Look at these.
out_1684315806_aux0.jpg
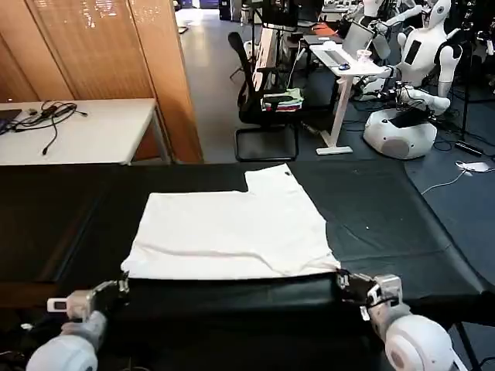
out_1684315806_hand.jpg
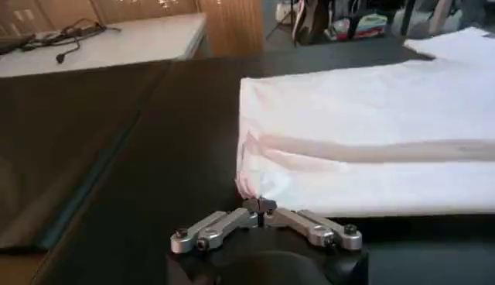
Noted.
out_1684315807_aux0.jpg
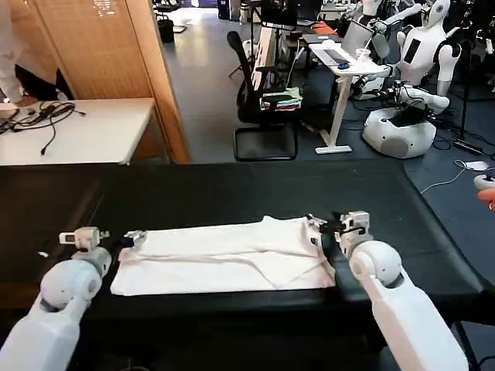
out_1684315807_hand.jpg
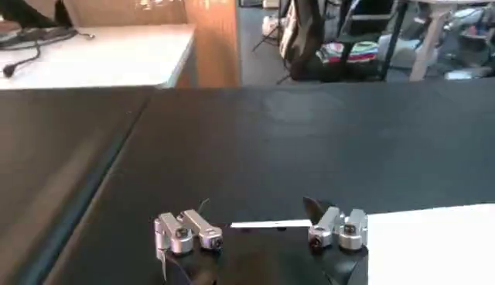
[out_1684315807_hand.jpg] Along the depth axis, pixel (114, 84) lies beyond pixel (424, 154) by 21.7 centimetres.
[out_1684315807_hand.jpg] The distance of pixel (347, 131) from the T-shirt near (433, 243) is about 19.5 centimetres.
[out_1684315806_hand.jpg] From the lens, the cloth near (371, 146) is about 28.4 centimetres away.
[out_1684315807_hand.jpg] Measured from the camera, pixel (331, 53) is 151.2 centimetres away.
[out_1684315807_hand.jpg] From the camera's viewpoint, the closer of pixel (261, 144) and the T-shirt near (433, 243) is the T-shirt near (433, 243).
